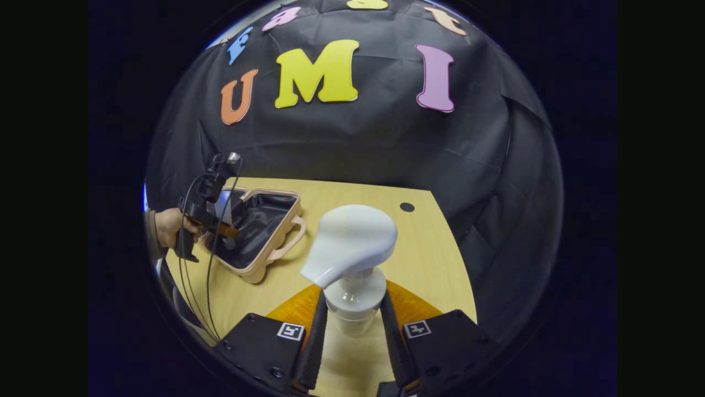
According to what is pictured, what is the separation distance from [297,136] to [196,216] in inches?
21.75

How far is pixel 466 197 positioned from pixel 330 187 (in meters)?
0.642

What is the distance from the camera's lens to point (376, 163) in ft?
2.288

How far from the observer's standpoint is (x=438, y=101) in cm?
48.2

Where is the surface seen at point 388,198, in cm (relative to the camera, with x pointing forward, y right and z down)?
(66.2, 13.8, -7.2)

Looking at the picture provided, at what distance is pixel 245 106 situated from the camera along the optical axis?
1.825ft

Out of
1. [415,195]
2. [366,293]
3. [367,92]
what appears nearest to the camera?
[366,293]

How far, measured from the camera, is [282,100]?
1.806 ft

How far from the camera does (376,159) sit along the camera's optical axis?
26.95 inches

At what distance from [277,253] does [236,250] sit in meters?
0.119

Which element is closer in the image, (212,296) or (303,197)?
(212,296)

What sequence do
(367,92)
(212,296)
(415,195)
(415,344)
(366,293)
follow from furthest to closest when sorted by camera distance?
(415,195) → (367,92) → (212,296) → (366,293) → (415,344)

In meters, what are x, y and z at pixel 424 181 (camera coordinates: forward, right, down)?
(0.724, 0.316, -0.166)

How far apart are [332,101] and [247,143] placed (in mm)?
437

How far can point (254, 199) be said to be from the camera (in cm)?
54.4

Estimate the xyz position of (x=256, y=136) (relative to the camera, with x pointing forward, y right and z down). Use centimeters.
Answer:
(64.8, -41.9, -39.2)

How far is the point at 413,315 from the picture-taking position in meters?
0.086

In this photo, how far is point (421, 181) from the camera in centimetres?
72.6

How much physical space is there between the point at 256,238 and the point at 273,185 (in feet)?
1.313

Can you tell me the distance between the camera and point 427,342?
0.180ft

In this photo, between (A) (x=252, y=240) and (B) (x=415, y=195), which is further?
(B) (x=415, y=195)

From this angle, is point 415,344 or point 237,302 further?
point 237,302

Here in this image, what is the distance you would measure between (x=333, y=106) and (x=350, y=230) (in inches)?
26.13
